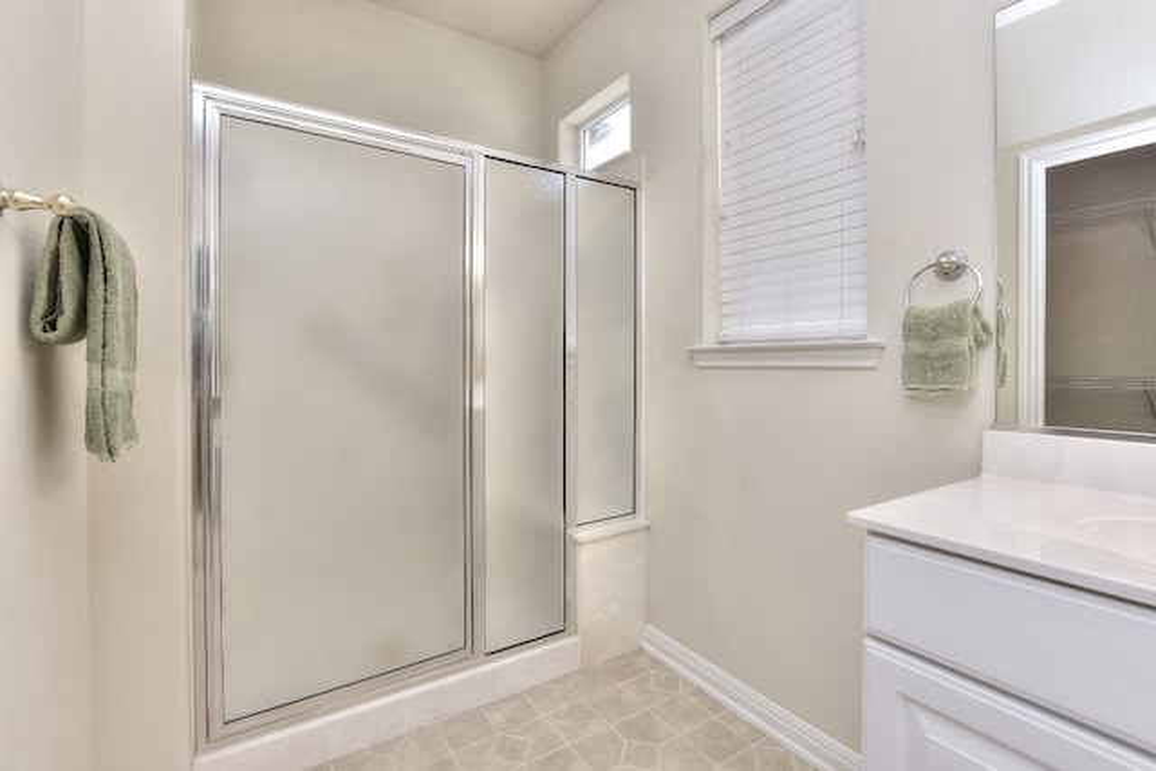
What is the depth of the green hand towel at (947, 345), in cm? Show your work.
Endpoints: (948, 302), (948, 391)
Physical span ≈ 19.9 cm
Span in the image = 391 - 302 = 89 px
Focal length ≈ 530 px
Depth = focal length · physical span / span in the image = 530 · 19.9 / 89 = 118.5 cm
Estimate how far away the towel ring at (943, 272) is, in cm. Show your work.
Endpoints: (904, 286), (983, 285)
Physical span ≈ 18.2 cm
Span in the image = √((983 - 904)² + (286 - 285)²) = 79 px
Depth = focal length · physical span / span in the image = 530 · 18.2 / 79 = 122.1 cm
